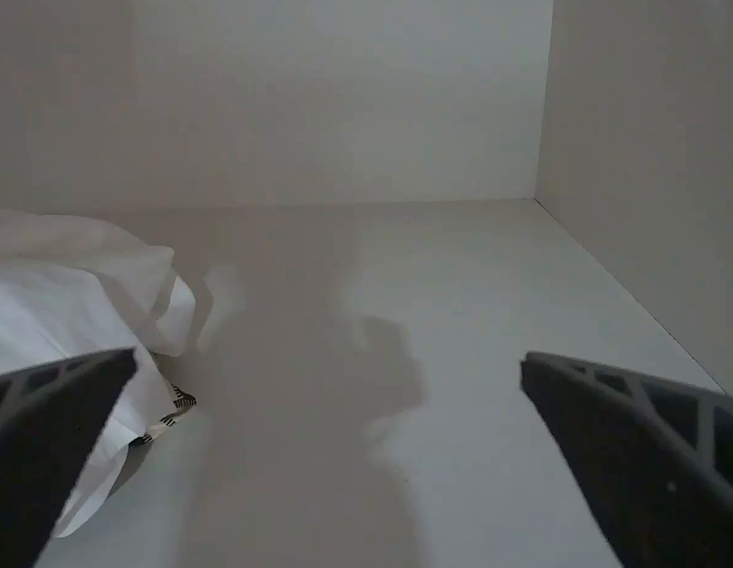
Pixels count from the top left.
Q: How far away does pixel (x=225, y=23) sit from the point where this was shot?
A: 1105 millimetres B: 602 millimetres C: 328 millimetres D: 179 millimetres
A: B
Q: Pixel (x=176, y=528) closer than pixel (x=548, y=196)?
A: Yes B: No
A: A
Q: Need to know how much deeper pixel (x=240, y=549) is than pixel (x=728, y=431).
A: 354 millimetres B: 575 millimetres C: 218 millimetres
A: C
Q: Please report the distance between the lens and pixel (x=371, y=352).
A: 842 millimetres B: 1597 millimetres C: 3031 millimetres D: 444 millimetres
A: D
